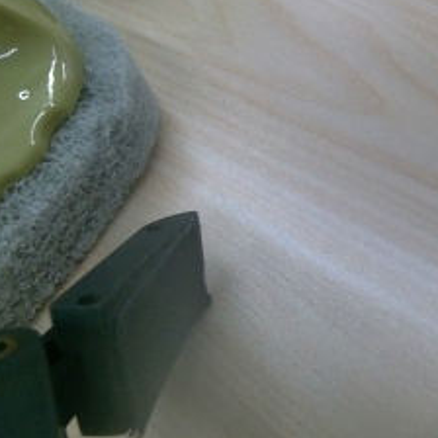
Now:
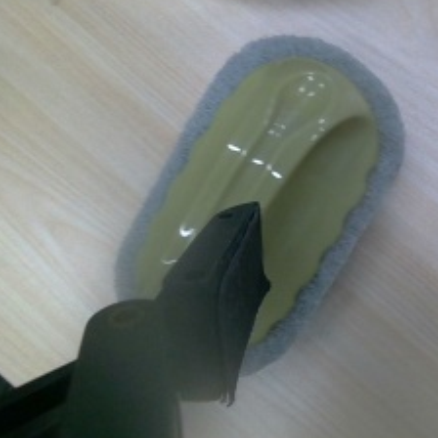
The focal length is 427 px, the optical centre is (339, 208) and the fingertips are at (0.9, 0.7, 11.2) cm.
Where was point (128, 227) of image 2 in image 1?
out of view
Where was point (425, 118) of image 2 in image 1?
[201, 101]
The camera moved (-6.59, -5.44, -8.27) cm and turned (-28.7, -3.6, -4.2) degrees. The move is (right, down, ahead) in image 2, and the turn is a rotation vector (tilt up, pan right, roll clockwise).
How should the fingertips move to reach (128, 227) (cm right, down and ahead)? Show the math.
Same point in image 1: out of view, so can't triangulate
Depth ≈ 19.1 cm
Right of the camera = (x - centre x) × depth / focal length = (128 - 339) × 19.1 / 427 = -9.4 cm
Down from the camera = (y - centre y) × depth / focal length = (227 - 208) × 19.1 / 427 = 0.8 cm
From the fingertips = (right, down, depth) - fingertips = (-9.4, 0.8, 19.1) - (0.9, 0.7, 11.2) = (-10.3, 0.1, 7.9) cm
Between the fingers? no
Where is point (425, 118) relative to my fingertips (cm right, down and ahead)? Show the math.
Same point in image 1: (201, 101)
Lens distortion: small
Corrected for the turn = (201, 101) rotated by (28.7, 3.6, 4.2) degrees = (211, -194)
Shift in y = -194 - 118 = -312 px
Pixels from centre = -194 - 208 = -402 px
Depth = (focal length × move down - pixels from centre × move ahead) / shift = (427 × (-5.44) - (-402) × (-8.27)) / (-312) = (-2322.88 - 3324.54) / (-312) = -5647.42 / (-312) = 18.1 cm
Right of the camera = (x - centre x) × depth / focal length = (425 - 339) × 18.1 / 427 = 3.6 cm
Down from the camera = (y - centre y) × depth / focal length = (118 - 208) × 18.1 / 427 = -3.8 cm
From the fingertips = (right, down, depth) - fingertips = (3.6, -3.8, 18.1) - (0.9, 0.7, 11.2) = (2.7, -4.5, 6.9) cm
Between the fingers? no
